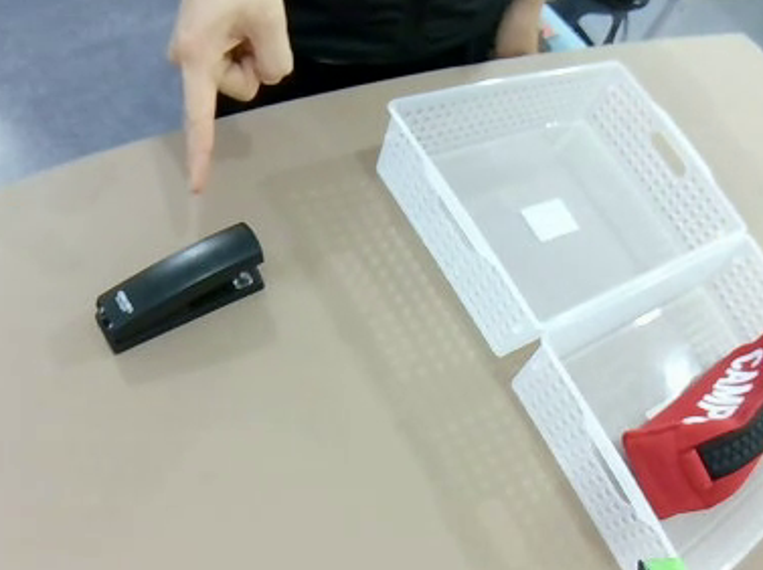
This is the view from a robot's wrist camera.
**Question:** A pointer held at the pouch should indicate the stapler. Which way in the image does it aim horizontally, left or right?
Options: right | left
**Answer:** left

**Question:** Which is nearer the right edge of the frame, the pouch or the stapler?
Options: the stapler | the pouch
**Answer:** the pouch

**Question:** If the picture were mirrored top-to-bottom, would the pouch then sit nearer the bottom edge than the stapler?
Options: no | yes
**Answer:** no

